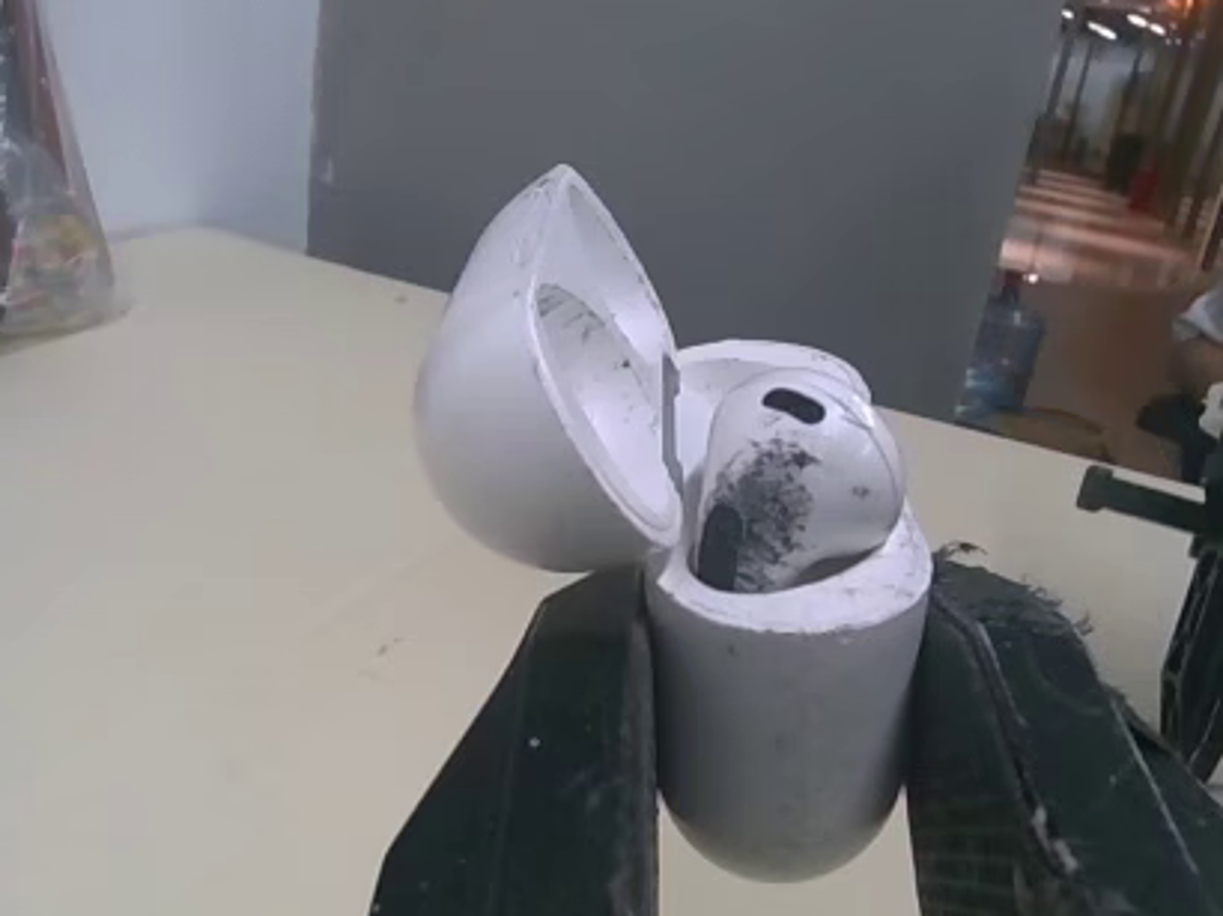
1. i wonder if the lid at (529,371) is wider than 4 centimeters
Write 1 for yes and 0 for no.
0
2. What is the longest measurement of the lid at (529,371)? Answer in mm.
30 millimeters
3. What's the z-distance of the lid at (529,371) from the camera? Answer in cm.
7.7 centimeters
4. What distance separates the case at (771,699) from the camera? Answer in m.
0.078 meters
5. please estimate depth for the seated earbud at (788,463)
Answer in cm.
8.1 centimeters
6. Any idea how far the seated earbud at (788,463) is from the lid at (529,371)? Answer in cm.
1.9 centimeters
